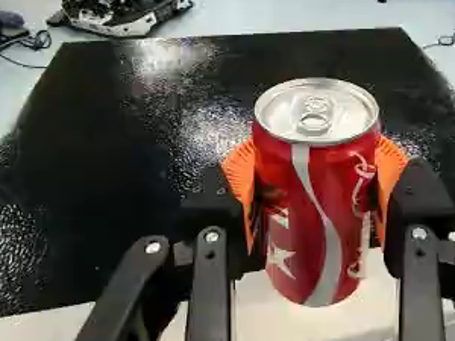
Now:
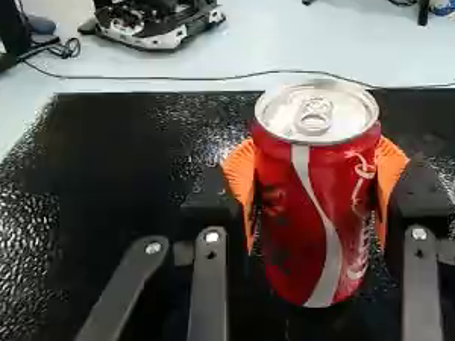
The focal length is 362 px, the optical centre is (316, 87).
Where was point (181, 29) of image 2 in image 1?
[150, 16]
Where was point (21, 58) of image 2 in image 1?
out of view
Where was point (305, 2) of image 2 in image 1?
out of view
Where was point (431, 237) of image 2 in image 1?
on the gripper
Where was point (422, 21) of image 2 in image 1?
out of view
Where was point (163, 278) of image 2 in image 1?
on the gripper
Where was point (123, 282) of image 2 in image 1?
on the gripper
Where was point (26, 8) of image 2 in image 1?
out of view
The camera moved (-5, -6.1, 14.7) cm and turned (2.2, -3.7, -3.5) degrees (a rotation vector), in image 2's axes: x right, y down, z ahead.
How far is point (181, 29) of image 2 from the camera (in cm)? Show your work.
Match in image 1: (150, 16)
Lens distortion: small
With the camera's turn undone = (150, 16) rotated by (-2.2, 3.7, 3.5) degrees = (183, 23)
Parallax in y = 23 − 29 = -6 px, too small to triangulate
Depth ≈ 197.7 cm
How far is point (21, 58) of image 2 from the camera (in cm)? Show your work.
Match in image 1: out of view, so can't triangulate
Depth ≈ 174.1 cm
